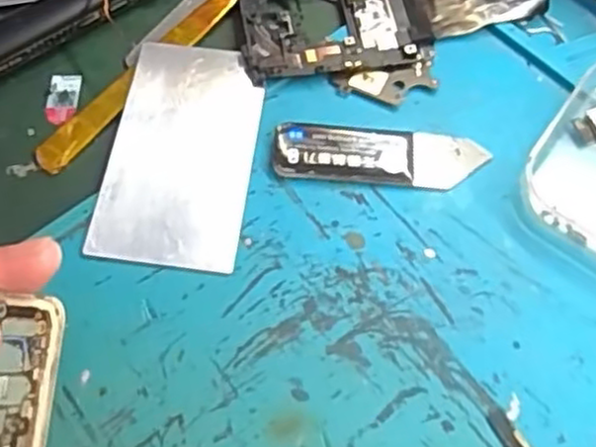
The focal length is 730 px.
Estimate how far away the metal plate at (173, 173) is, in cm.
23.6
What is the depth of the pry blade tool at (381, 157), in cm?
23.2
